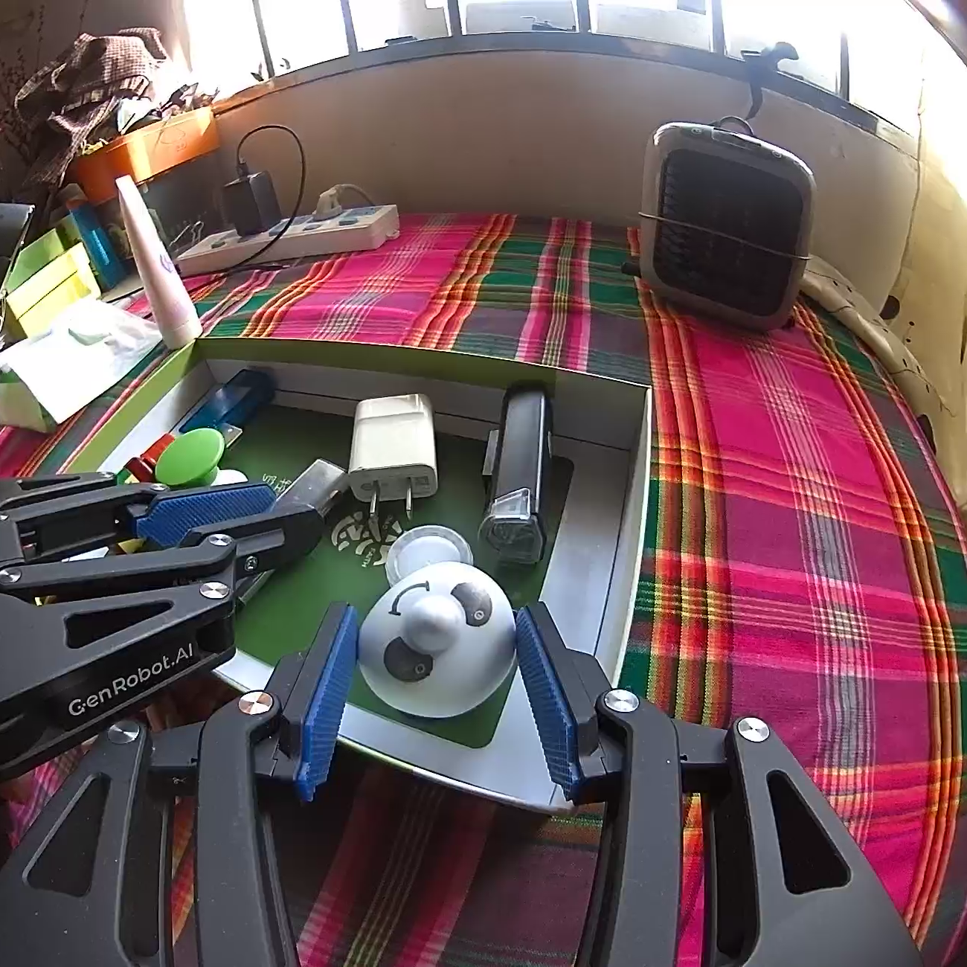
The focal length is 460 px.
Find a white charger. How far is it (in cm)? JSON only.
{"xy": [392, 454], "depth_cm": 16.8}
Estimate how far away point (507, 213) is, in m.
0.412
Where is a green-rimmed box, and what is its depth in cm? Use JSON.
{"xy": [487, 750], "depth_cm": 11.9}
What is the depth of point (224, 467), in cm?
20.5
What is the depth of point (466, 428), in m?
0.199
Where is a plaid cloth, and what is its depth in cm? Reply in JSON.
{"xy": [809, 592], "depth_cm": 13.1}
